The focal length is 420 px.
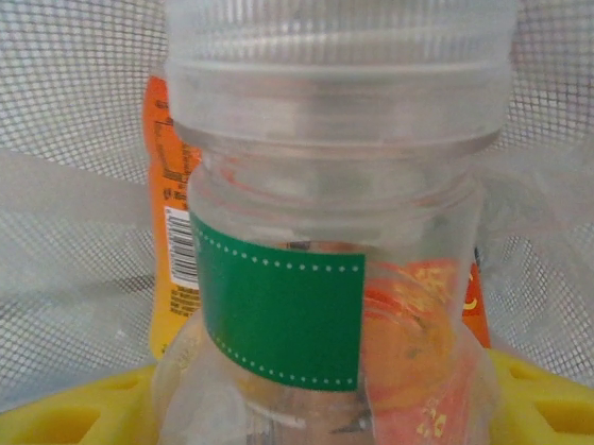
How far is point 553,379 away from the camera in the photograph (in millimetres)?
76

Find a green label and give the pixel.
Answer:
[292,308]

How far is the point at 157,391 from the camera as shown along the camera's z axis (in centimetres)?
7.5

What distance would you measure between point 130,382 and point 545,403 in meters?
0.07

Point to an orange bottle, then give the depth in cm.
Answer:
(170,212), 15.7 cm

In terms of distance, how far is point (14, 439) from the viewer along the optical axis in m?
0.06

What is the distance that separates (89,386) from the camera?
79 millimetres

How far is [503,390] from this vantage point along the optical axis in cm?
7.2

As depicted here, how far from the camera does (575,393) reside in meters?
0.07

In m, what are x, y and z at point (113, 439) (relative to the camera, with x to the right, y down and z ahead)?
(-0.027, 0.031, 0.061)

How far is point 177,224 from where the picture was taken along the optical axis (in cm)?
15.8

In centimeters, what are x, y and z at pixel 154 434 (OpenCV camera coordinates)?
(-2.3, 3.5, 6.8)

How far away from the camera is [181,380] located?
0.257 ft

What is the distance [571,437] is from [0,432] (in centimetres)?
8.4
